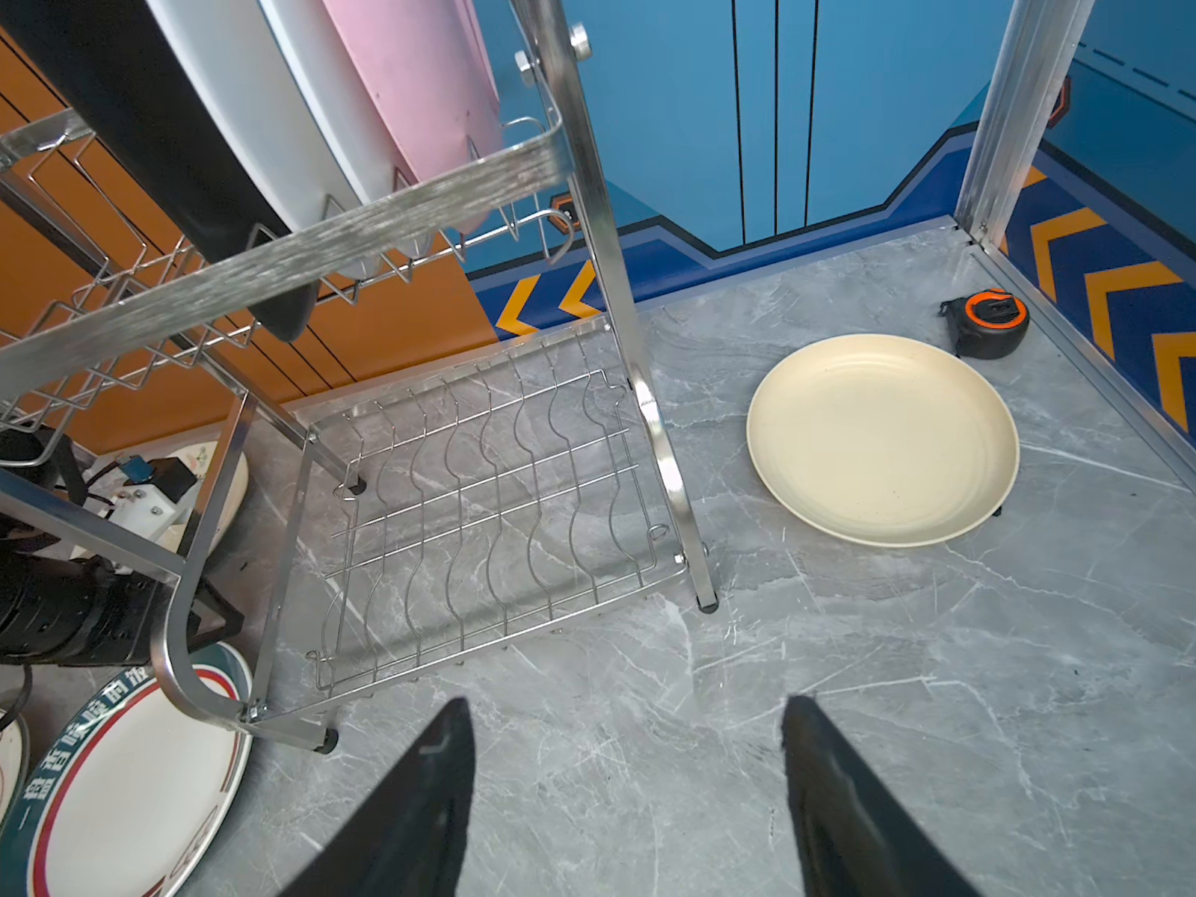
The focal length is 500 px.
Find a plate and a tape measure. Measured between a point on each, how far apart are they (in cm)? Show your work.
Plate: pixel (881, 434), depth ≈ 42.9 cm
Tape measure: pixel (986, 319), depth ≈ 43.7 cm
Difference in the image plane ≈ 13.4 cm
Depth difference = 43.7 - 42.9 = 0.8 cm
Total distance = sqrt(difference in the image plane^2 + depth difference^2) = sqrt(13.4^2 + 0.8^2) = 13.4 cm
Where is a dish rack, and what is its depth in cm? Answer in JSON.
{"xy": [507, 465], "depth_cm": 50.5}
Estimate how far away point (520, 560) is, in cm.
44.2
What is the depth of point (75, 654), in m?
0.338
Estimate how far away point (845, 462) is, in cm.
42.2
